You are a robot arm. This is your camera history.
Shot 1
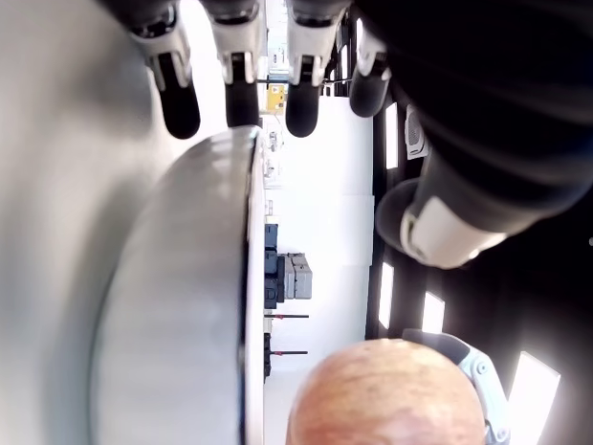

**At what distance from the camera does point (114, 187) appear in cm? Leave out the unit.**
9

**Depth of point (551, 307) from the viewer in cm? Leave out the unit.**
205

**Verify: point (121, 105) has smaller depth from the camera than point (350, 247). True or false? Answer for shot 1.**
True.

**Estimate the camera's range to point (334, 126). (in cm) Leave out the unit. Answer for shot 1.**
500

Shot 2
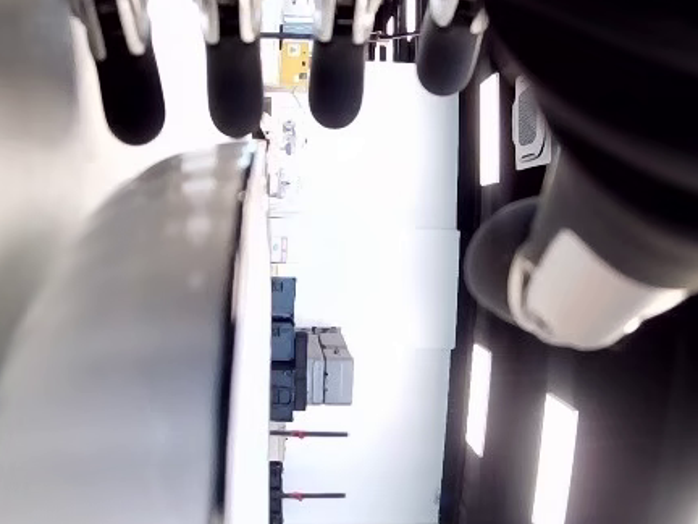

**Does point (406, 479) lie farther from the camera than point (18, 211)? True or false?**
True.

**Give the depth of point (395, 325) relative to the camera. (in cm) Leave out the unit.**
502

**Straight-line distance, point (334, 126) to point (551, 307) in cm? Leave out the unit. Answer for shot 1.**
361

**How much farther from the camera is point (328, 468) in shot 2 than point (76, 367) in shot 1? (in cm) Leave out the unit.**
508

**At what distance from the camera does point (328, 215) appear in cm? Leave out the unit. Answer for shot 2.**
513

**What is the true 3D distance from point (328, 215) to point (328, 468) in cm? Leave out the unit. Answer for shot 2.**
197

